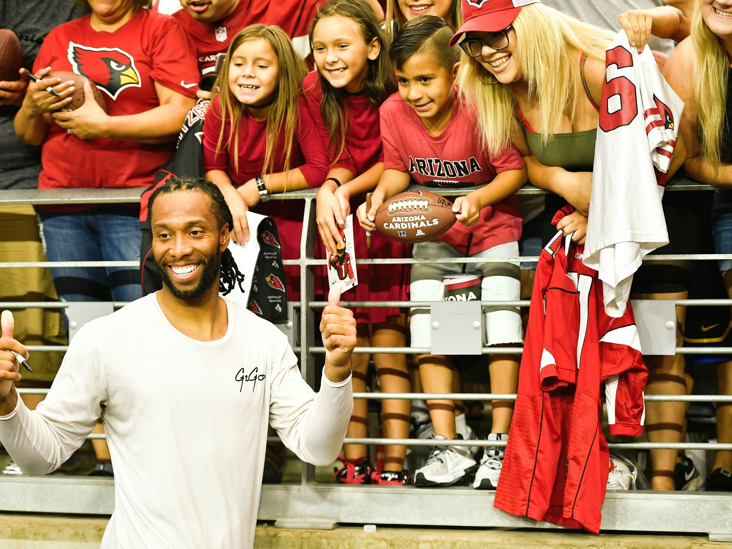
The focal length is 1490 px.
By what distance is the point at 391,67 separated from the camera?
643cm

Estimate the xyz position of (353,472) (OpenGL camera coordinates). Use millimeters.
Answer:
(-53, -832, -6254)

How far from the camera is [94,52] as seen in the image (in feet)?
22.8

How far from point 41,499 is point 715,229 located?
3.05 meters

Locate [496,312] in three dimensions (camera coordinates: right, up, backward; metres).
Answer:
(0.52, -0.15, -5.97)

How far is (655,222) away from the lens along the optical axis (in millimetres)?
5066

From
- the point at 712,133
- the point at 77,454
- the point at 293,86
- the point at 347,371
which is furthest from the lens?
the point at 77,454

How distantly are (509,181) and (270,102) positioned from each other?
1246 mm

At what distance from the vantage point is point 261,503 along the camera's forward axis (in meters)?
6.14

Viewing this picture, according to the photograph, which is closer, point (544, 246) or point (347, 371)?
point (347, 371)

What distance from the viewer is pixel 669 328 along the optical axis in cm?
556

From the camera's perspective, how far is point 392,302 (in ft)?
19.1

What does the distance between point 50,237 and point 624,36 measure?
115 inches

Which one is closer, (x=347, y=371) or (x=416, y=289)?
(x=347, y=371)

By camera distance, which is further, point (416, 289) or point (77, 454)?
point (77, 454)

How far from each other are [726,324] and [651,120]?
1.27 m

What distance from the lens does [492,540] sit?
18.7 ft

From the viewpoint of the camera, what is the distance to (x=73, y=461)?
7.55m

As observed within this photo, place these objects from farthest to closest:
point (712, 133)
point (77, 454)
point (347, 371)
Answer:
1. point (77, 454)
2. point (712, 133)
3. point (347, 371)

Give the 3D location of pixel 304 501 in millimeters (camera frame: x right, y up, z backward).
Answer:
(-253, -925, -6073)

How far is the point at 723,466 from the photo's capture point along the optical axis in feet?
19.5

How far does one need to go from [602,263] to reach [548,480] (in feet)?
2.75

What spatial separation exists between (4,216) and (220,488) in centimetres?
302
